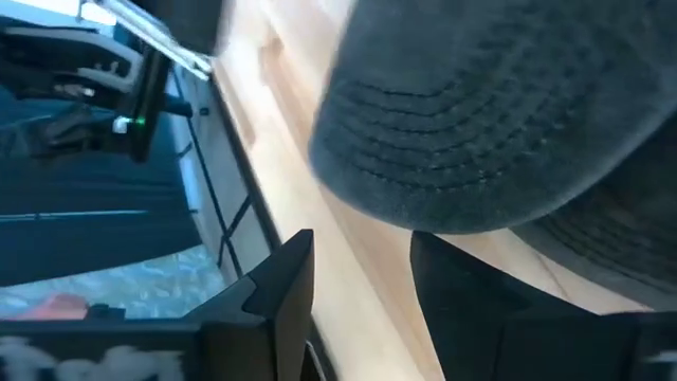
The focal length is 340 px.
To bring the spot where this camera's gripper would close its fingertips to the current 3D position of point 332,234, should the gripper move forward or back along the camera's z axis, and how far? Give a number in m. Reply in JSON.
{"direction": "forward", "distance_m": 0.116}

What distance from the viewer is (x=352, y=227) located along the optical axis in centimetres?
21.1

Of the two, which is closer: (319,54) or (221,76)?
(319,54)

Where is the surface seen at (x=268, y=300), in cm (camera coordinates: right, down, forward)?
(-1.3, 2.0, 6.2)

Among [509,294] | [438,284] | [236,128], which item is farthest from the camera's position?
[236,128]

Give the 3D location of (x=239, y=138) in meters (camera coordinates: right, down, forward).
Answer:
(-0.094, -0.051, 0.328)

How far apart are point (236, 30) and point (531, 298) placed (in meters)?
0.353

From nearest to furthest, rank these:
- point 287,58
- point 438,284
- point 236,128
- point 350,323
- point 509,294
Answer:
point 509,294
point 438,284
point 350,323
point 287,58
point 236,128

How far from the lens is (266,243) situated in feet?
0.943

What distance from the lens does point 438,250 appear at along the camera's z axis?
0.292ft

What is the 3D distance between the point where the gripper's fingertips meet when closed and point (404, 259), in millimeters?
78

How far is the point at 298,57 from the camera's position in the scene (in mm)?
256

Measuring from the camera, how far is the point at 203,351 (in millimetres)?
34

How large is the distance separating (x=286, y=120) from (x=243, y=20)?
0.429ft

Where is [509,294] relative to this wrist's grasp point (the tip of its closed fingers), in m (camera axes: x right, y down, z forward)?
(0.022, 0.001, -0.043)

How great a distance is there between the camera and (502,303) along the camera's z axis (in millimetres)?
63

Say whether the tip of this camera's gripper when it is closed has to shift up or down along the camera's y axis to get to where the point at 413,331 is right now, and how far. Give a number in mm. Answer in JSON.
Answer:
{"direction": "down", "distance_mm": 54}

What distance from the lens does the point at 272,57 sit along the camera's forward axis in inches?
11.24

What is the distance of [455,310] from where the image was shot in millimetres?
78

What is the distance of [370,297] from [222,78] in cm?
27.8

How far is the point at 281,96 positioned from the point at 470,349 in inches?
9.45

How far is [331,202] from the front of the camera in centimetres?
22.6

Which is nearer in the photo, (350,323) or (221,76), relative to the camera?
(350,323)

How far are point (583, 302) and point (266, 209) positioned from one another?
0.224 meters

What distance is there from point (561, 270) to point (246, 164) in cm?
25.7

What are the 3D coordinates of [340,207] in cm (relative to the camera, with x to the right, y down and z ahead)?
(0.1, 1.0, 22.0)
